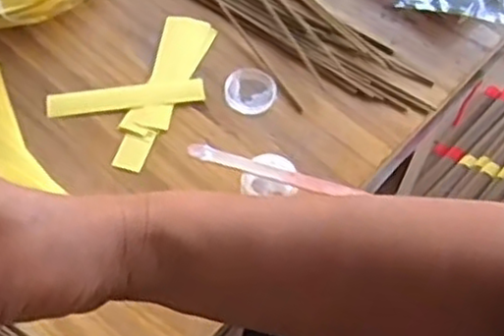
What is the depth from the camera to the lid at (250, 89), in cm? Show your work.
Edge pixels: (223, 93), (278, 93)
Physical size across the view ≈ 4.1 cm
Size in the image = 278 - 223 = 55 px
Focal length ≈ 720 px
Distance from the camera = focal length · physical size / size in the image = 720 · 4.1 / 55 = 53.7 cm
